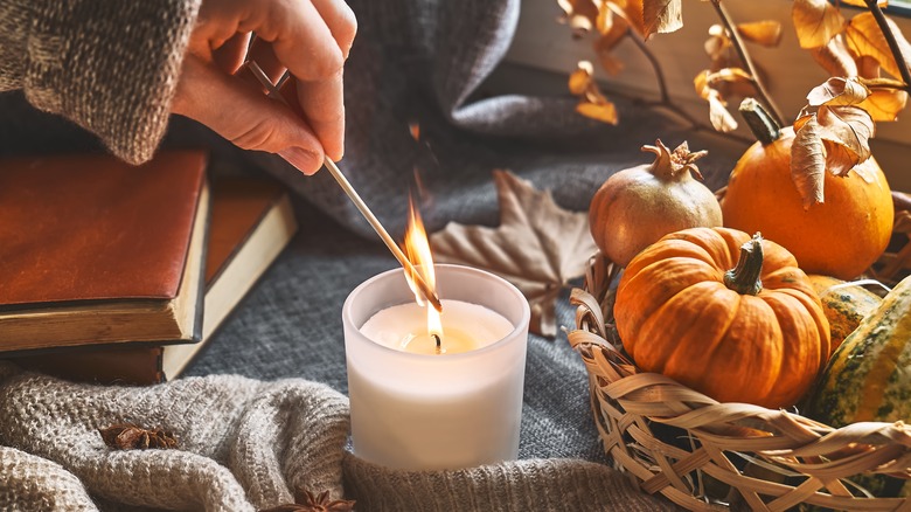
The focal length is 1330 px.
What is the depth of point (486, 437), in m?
0.551
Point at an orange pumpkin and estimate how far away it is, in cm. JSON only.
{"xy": [724, 317], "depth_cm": 50.8}
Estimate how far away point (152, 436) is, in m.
0.564
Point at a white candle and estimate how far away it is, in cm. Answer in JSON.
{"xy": [431, 382], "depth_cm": 52.7}
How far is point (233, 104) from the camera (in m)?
0.506
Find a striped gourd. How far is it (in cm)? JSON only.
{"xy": [843, 305], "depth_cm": 55.5}
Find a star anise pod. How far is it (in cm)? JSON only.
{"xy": [137, 437], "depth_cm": 56.3}
